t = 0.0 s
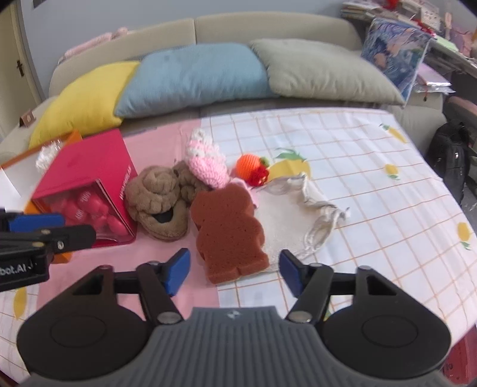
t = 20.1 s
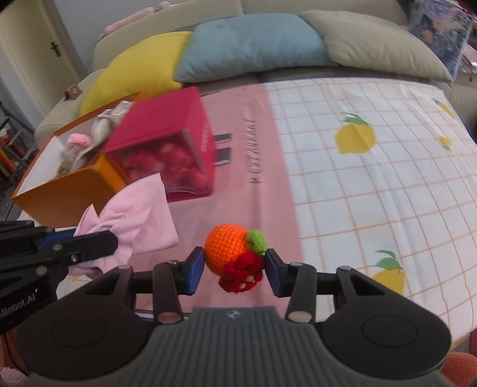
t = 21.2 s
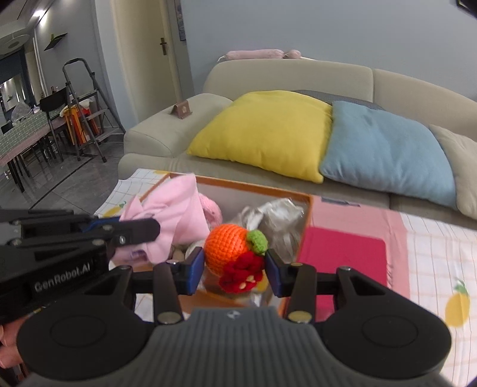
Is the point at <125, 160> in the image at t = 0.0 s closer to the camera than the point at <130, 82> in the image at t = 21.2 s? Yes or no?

yes

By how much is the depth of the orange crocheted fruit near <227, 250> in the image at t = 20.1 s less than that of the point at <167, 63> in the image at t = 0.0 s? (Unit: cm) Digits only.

42.3

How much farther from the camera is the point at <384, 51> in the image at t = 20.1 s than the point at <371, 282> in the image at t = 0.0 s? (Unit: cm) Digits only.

31.2

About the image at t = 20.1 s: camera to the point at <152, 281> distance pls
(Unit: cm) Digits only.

8.3

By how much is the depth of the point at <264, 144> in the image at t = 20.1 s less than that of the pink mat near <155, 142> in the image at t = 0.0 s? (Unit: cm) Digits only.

9.6

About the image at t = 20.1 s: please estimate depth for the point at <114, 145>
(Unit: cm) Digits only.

24.9

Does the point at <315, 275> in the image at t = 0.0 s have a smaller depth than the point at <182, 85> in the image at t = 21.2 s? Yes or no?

yes

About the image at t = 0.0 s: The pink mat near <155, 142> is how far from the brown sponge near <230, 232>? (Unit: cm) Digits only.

31.4

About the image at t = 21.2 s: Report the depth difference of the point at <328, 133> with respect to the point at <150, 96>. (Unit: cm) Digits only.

-174.4

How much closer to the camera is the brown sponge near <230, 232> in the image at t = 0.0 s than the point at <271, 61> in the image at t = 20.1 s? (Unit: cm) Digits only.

24.6

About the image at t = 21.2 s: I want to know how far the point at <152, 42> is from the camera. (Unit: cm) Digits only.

208.3

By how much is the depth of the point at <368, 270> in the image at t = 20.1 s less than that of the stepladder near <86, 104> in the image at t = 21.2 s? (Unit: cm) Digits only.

169.4

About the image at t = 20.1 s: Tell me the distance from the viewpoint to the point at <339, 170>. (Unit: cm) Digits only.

29.5

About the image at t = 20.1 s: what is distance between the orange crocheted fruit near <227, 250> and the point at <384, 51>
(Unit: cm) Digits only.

63.1

